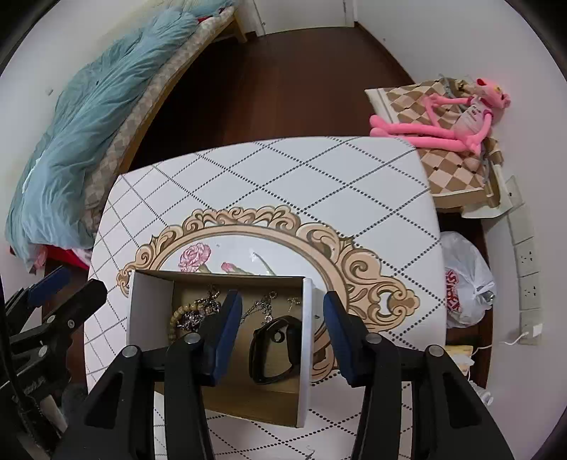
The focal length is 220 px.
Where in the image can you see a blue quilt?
[88, 124]

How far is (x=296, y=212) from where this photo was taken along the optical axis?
9.72 inches

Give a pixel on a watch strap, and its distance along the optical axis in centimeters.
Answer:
[273,348], 20.4 centimeters

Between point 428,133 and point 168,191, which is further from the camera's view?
point 428,133

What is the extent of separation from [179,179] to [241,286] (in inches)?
8.01

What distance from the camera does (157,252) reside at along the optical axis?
274mm

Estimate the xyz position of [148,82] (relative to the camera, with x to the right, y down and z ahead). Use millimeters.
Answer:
(-475, -563, 511)

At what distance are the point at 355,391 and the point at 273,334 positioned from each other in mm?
107

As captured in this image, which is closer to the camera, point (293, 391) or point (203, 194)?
point (293, 391)

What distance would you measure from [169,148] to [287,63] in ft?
3.101

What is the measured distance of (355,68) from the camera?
97.8 centimetres

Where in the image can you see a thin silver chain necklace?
(264, 308)

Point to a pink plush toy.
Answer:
(457,120)

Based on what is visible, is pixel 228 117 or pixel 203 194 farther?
pixel 228 117

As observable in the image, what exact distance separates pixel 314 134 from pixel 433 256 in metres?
0.812

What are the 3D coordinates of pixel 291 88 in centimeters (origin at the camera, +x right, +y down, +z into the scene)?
(5.1, -84.3, 99.4)

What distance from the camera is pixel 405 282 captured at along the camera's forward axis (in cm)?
19.8

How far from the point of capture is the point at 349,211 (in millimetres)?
234

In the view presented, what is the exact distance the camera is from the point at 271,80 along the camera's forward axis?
105.9 centimetres

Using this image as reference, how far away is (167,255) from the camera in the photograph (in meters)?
0.268

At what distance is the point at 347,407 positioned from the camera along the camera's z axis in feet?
0.555
